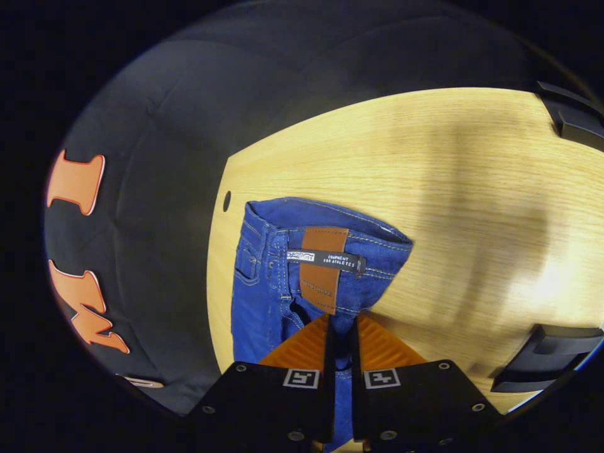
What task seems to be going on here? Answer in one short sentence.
A gripper seems to be handling a pair of jeans, perhaps to fold them.

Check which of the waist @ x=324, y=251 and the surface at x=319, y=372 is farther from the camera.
the waist @ x=324, y=251

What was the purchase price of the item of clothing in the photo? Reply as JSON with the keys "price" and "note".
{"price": null, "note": "The price can't be told from the photo."}

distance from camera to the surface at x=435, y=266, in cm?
10.2 centimetres

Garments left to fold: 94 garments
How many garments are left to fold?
There are 94 garments left to fold.

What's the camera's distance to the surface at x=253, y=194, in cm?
34.5 centimetres

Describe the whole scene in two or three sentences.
A pair of blue denim jeans with a brown patch and a dark label lies on a light wooden surface, with a black gripper with orange fingers reaching over it. Black fabric with orange letter shapes on it is visible beyond the surface, and black fittings sit along the right-hand edge.

